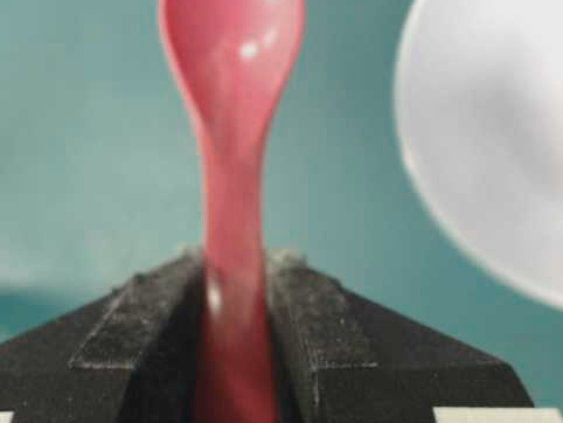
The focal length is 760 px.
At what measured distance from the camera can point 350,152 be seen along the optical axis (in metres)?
0.335

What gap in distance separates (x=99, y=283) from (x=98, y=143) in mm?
72

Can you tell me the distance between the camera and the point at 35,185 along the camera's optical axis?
389 mm

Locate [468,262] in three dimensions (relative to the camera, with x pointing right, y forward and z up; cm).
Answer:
(7.5, 30.7, -2.0)

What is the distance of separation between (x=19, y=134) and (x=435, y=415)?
0.364 m

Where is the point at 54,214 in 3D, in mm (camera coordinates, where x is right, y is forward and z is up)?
(-115, 382, -1)

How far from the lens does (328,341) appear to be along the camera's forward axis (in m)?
0.096

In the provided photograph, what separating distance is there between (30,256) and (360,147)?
0.577ft

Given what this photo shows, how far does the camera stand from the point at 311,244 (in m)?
0.332

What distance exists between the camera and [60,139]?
39.0 cm

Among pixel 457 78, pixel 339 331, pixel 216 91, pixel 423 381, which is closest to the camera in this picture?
pixel 423 381

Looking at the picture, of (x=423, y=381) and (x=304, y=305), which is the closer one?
(x=423, y=381)

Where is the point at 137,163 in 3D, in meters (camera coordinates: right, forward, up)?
(-0.071, 0.371, 0.024)

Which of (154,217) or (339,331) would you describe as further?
(154,217)

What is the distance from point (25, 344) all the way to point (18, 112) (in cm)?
33.5

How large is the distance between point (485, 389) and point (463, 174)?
0.195m

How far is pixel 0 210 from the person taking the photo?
0.393 m

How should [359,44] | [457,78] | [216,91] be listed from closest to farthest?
1. [216,91]
2. [457,78]
3. [359,44]

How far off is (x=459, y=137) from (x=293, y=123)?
0.309 feet

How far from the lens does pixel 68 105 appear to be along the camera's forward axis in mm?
393

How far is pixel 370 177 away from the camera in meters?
0.329

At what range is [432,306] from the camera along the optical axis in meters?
0.309
